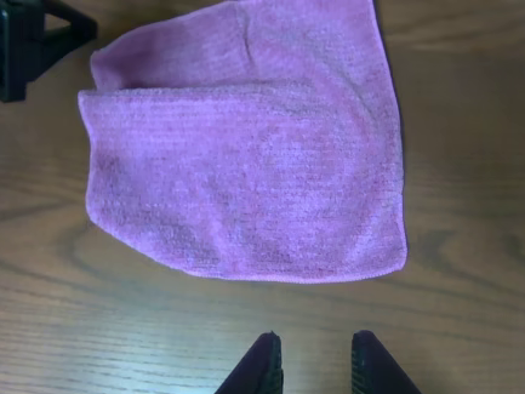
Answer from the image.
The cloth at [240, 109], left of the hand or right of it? left
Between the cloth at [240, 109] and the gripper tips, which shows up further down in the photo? the gripper tips
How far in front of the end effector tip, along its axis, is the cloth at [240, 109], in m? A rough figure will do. 0.31 metres
